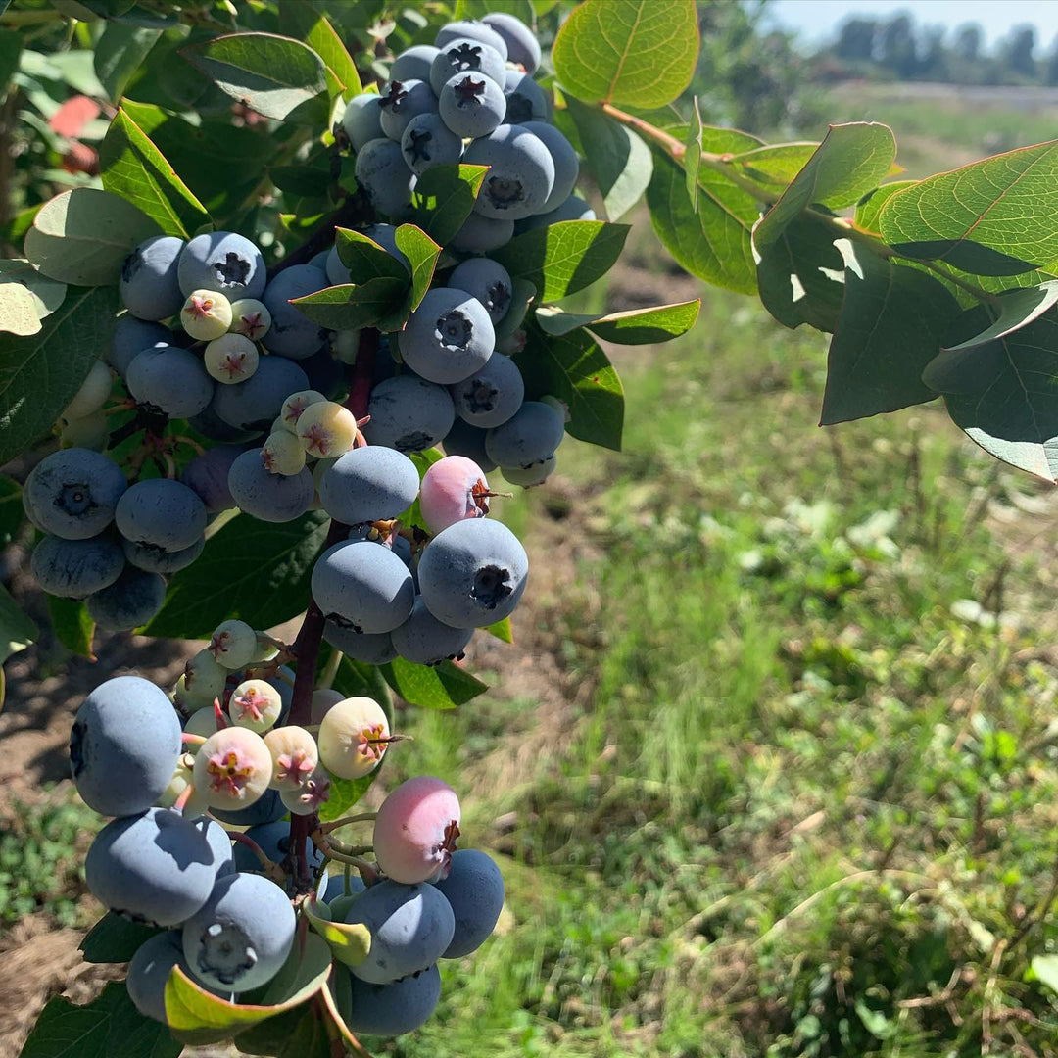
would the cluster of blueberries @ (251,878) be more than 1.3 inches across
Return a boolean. true
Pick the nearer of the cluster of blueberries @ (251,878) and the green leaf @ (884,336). cluster of blueberries
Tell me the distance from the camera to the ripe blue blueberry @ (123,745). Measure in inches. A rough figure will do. 7
